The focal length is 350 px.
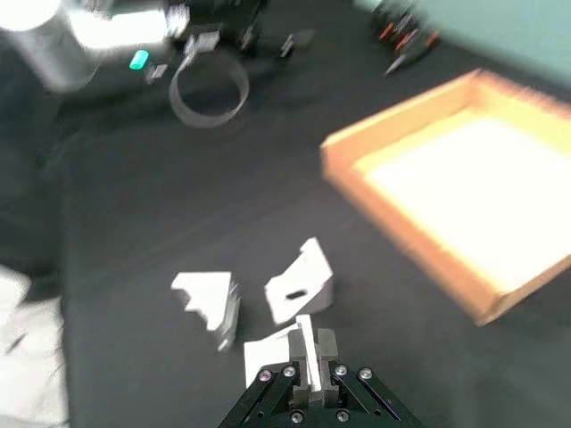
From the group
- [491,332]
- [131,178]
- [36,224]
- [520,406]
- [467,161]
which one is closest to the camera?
[520,406]

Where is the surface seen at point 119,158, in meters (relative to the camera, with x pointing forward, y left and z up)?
(0.423, 0.200, 0.068)

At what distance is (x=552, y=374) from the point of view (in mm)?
216

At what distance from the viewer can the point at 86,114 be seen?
0.50 m

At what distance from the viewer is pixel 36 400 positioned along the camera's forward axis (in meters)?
0.96

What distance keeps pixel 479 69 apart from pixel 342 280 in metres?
0.39

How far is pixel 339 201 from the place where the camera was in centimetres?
33.6

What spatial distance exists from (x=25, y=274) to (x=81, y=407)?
111.1cm

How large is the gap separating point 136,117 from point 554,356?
0.51 meters

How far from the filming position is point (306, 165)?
37.7 cm

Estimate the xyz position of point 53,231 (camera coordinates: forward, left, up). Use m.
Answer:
(1.055, 0.701, -0.051)

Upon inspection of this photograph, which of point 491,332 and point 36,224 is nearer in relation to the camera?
point 491,332

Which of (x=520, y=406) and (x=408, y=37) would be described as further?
(x=408, y=37)

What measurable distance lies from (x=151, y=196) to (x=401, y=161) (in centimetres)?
26.4

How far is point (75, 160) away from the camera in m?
0.43

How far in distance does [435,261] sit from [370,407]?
166mm

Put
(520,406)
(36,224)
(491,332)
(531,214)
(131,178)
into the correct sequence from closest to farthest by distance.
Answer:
1. (520,406)
2. (491,332)
3. (531,214)
4. (131,178)
5. (36,224)

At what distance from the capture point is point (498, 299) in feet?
0.71

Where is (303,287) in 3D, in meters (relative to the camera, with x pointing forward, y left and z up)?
(0.270, -0.015, -0.056)

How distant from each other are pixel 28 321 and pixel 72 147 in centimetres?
97.8

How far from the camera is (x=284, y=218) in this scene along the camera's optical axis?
0.33m

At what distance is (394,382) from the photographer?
22.4 centimetres

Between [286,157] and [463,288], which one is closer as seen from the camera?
[463,288]
